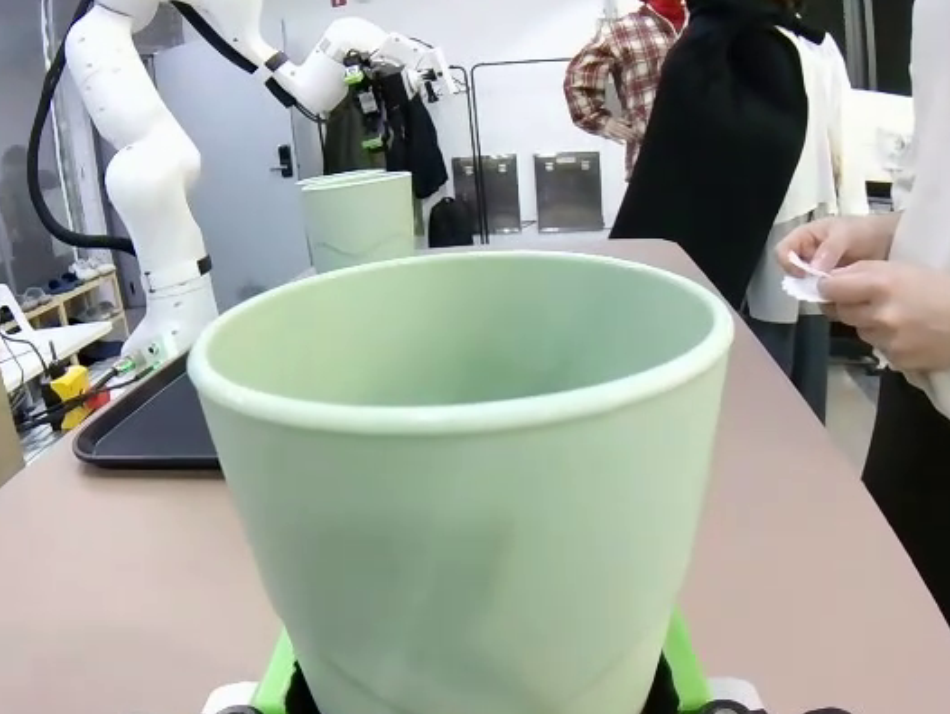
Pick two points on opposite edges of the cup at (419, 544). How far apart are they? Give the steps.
Physical size ≈ 6.1 cm
Edge pixels: (249, 542), (693, 548)
Size in the image = √((693 − 249)² + (548 − 542)²) = 444 px
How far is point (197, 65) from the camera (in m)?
3.567
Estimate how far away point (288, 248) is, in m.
4.066
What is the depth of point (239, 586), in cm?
30.2
